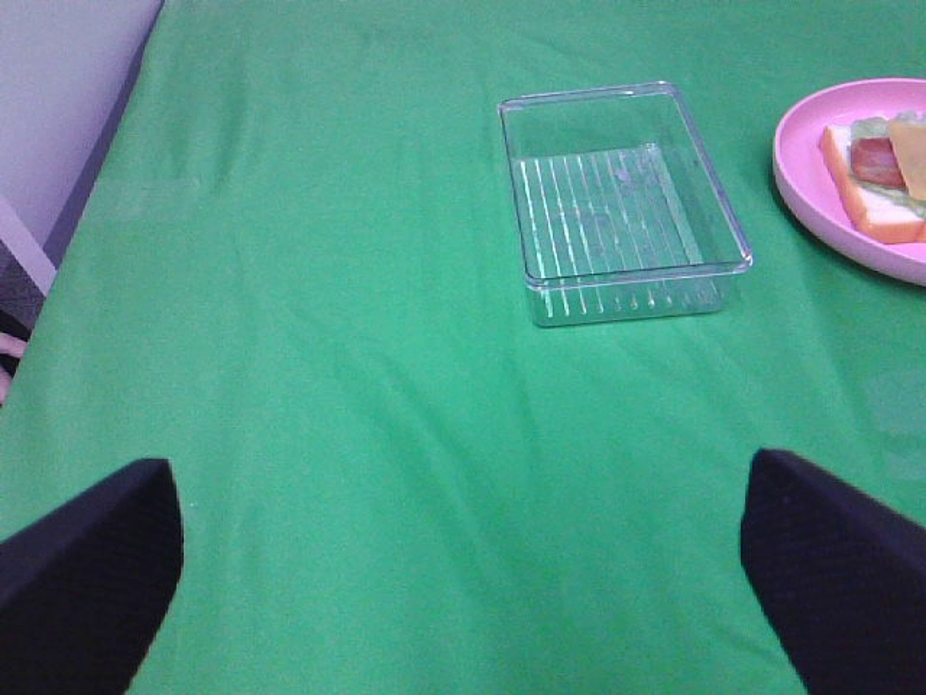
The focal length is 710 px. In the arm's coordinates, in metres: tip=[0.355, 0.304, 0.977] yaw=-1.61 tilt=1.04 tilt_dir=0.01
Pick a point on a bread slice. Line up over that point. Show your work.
Bread slice: pixel (876, 216)
Going straight down, the gripper lands: below the picture
Error right in the picture ≈ 0.257 m
Error up in the picture ≈ 0.289 m
Picture right, in the arm's axes = (cos(yaw), sin(yaw)) = (cos(-1.61), sin(-1.61)) = (-0.039, -0.999)
Picture up, in the arm's axes = (-sin(yaw), cos(yaw)) = (0.999, -0.039)
Move = error right × picture right + error up × picture up = 0.257 × (-0.039, -0.999) + 0.289 × (0.999, -0.039) = (0.279, -0.268) m
Goal = tip + move = (0.355, 0.304) + (0.279, -0.268) = (0.634, 0.036) m
Length of the move = √(0.279² + (-0.268)²) = 0.387 m
Already lined up (within 0.02 m)? 0.387 ≥ 0.02, so no
